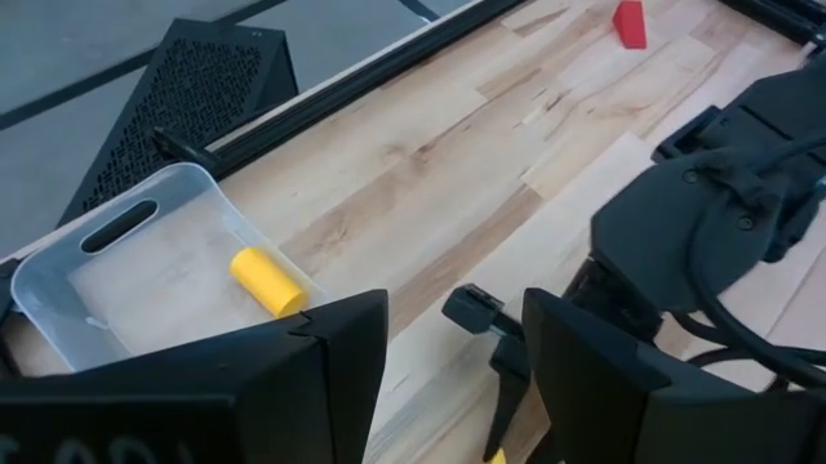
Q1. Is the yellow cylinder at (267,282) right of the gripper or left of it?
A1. left

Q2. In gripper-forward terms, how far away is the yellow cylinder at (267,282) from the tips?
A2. about 19.9 centimetres

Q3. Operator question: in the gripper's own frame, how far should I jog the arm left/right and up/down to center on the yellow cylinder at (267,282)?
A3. left 12.9 centimetres, then down 9.2 centimetres

